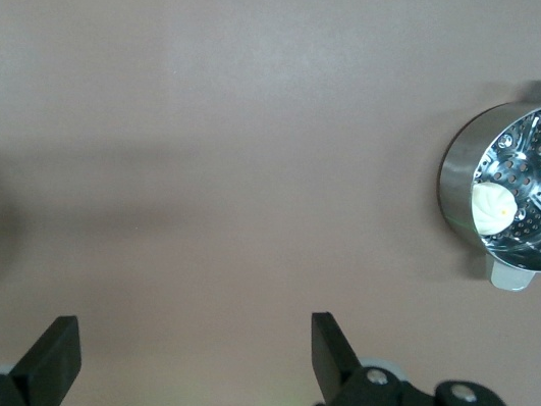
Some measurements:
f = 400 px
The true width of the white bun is 7.0 cm.
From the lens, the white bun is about 57.4 cm away.
